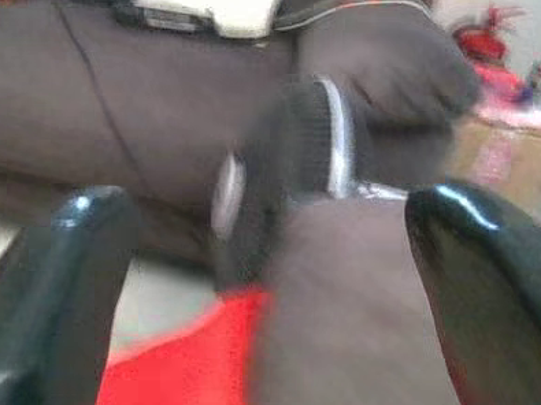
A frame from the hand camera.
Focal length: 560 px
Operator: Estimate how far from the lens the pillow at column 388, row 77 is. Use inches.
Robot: ~31.8 inches
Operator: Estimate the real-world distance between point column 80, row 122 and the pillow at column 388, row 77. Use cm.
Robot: ~48.6 centimeters
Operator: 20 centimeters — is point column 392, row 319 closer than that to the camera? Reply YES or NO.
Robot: NO
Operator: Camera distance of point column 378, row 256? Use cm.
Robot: ~37.9 centimeters
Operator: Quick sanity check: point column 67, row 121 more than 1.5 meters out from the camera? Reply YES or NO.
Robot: NO
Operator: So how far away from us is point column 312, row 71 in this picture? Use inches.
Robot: ~33.5 inches
